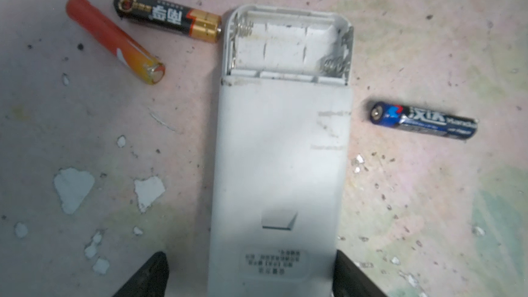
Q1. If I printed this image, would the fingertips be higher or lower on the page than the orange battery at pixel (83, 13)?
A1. Lower

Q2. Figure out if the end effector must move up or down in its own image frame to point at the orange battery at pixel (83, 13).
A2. Up

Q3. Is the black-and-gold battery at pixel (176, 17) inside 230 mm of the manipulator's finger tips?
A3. Yep

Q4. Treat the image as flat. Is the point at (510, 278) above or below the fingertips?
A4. Below

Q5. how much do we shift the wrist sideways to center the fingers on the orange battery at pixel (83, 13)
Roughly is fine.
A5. Left: 65 mm

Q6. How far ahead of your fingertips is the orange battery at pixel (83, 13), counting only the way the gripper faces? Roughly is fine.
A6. 37 mm

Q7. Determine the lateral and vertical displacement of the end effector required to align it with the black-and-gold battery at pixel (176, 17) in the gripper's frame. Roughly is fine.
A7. Left: 28 mm, then up: 93 mm

